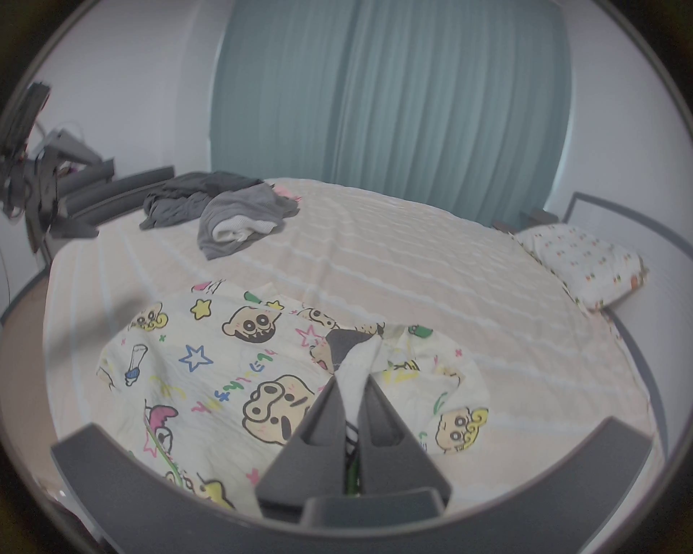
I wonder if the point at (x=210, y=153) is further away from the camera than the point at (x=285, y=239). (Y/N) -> Y.
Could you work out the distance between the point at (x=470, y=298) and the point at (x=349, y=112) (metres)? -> 1.527m.
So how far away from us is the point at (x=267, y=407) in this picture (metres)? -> 0.097m.
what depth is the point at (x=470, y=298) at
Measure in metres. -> 0.296m.
